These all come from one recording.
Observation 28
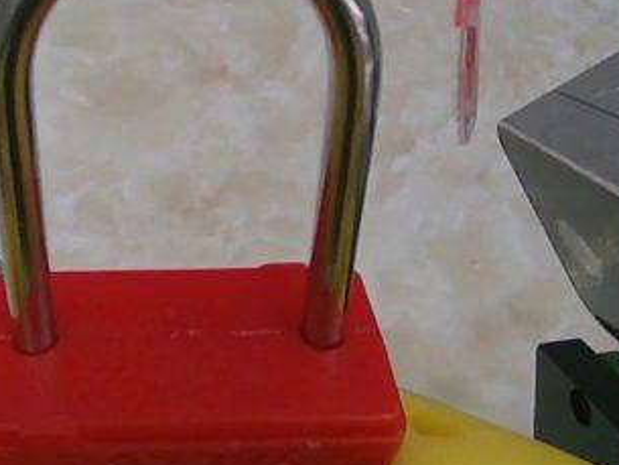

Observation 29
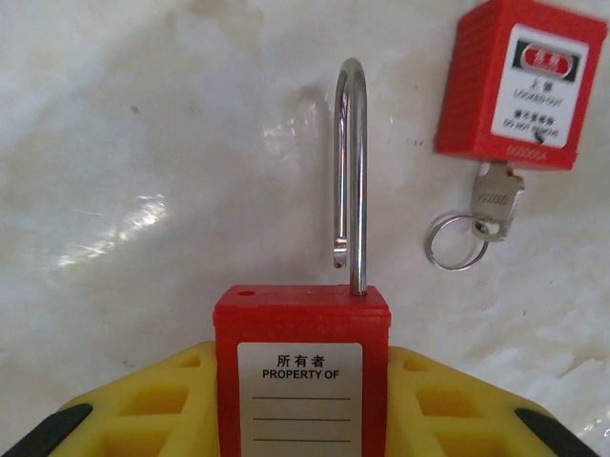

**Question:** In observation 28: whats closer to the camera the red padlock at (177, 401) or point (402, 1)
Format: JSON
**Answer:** {"result": "red padlock at (177, 401)"}

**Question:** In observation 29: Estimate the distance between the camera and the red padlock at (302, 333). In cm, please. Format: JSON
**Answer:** {"result_cm": 7.9}

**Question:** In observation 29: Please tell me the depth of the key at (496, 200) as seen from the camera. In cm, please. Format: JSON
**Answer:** {"result_cm": 12.4}

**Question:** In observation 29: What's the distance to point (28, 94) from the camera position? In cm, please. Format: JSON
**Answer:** {"result_cm": 10.1}

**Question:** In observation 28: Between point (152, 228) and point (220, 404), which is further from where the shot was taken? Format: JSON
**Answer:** {"result": "point (152, 228)"}

